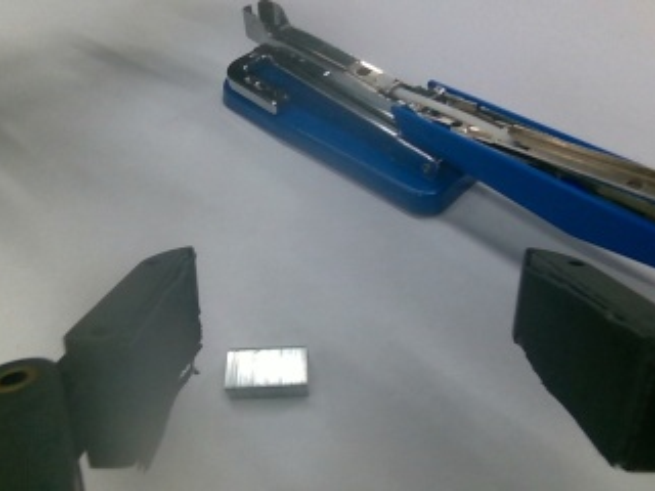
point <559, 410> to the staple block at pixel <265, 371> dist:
8.4 centimeters
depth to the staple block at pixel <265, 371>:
13.0 centimeters
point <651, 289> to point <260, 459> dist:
13.7 centimeters
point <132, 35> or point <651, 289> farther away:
point <132, 35>
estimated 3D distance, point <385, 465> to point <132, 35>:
29.4 centimeters
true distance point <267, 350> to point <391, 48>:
19.9 centimeters
